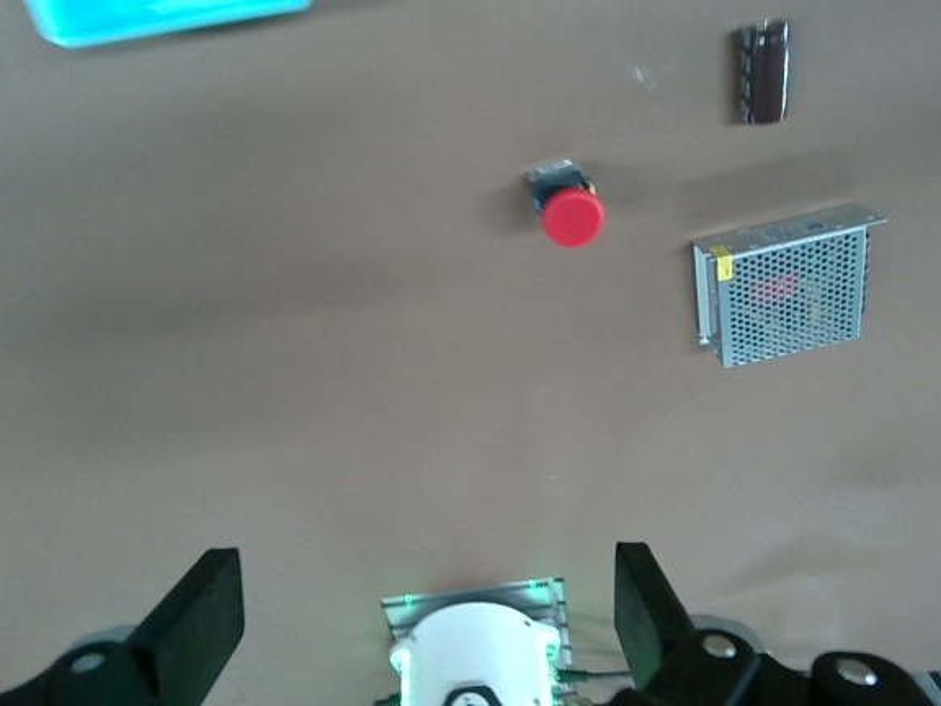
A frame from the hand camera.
Query: For the red button, what's the left/right correction for the gripper?
a. 7.3 cm right
b. 7.3 cm left
Result: a
Query: up or down, gripper frame, gripper line to the red button, how far
a. 10.8 cm up
b. 10.8 cm down
Result: a
Query: How far forward must the end effector still travel before its fingertips come level with the red button?
a. 24.2 cm
b. 37.3 cm
Result: a
